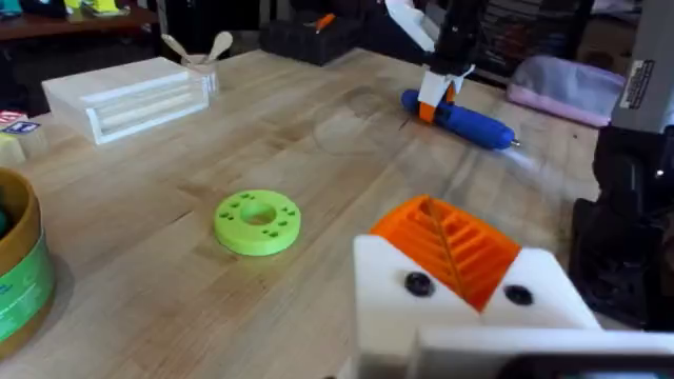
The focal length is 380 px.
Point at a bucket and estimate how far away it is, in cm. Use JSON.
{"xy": [19, 275], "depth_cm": 26.4}
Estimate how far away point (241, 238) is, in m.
0.378
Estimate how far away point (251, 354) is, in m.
0.305
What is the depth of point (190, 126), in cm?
58.6
